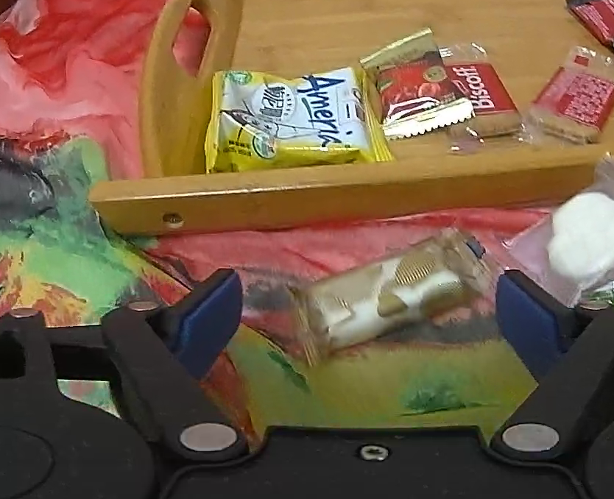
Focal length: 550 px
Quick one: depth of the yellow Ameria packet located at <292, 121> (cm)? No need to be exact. 22 centimetres
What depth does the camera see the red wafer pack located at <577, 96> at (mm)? 235 millimetres
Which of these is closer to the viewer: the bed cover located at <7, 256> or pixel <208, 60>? the bed cover located at <7, 256>
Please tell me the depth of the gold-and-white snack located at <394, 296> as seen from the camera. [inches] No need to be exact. 7 inches
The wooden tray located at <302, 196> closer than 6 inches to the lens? no
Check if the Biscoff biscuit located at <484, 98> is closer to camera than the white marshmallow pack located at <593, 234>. no
